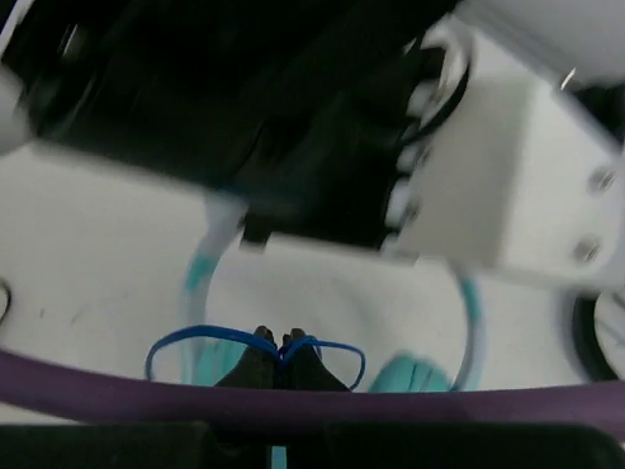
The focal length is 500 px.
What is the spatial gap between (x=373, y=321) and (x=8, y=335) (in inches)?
13.75

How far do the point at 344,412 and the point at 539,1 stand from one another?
711 millimetres

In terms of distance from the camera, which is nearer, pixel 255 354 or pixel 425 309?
pixel 255 354

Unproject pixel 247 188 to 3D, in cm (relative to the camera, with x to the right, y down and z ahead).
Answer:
(-1.9, -1.4, 14.9)

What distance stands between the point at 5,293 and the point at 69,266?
68 millimetres

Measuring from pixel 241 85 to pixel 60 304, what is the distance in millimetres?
443

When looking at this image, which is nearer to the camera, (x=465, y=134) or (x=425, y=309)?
(x=465, y=134)

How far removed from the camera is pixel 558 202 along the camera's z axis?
0.435ft

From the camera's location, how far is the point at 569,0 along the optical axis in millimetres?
612

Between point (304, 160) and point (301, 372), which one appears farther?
point (304, 160)

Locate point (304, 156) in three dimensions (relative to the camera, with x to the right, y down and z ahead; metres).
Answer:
(-0.003, -0.024, 0.157)

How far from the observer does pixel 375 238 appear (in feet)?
0.585

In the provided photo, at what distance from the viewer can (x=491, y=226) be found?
136mm

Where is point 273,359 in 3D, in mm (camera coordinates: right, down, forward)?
(-9, 28, 111)

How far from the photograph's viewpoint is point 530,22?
670 millimetres

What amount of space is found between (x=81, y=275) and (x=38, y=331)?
6.7 cm

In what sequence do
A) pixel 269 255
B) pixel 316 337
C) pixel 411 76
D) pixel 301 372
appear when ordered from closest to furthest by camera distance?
pixel 301 372 → pixel 411 76 → pixel 316 337 → pixel 269 255

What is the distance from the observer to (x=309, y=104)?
0.116 meters

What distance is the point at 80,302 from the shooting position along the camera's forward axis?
47.3 centimetres

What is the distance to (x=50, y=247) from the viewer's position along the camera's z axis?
1.673 feet

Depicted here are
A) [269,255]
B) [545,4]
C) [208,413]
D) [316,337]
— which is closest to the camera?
[208,413]

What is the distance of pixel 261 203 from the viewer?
6.38 inches

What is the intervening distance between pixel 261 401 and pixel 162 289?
0.425 meters
